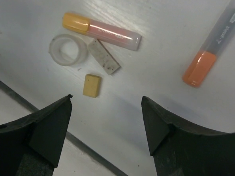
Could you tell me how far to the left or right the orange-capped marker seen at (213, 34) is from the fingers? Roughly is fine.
Right by 127 millimeters.
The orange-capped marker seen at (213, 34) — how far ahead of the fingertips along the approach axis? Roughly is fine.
80 millimeters.
